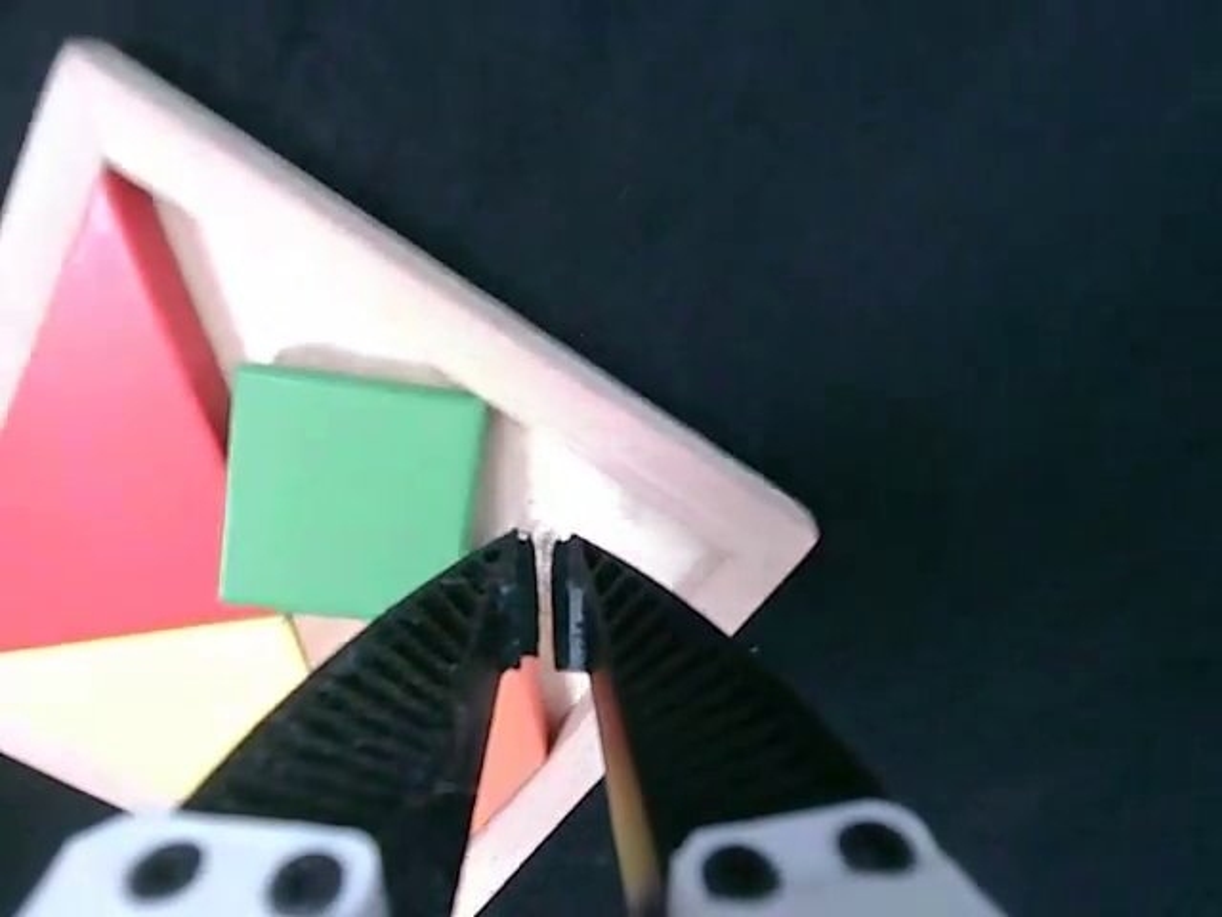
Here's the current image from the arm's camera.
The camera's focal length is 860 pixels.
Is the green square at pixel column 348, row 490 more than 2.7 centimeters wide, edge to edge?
Yep.

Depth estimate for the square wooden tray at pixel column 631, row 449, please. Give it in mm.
132 millimeters.

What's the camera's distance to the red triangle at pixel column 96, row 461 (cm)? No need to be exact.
It's about 14 centimeters away.

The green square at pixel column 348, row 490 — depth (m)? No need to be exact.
Looks like 0.13 meters.

